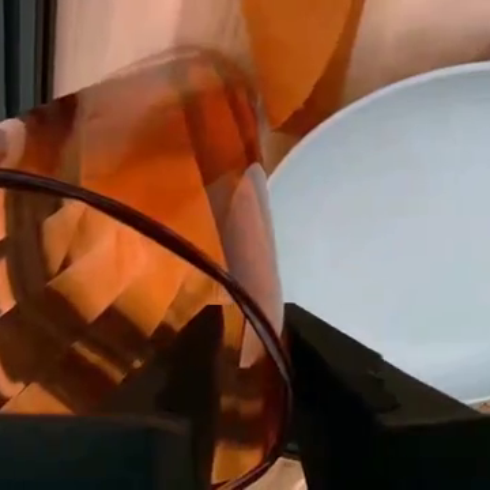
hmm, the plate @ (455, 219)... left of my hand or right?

Right

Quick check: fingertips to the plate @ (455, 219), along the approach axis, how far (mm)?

113 mm

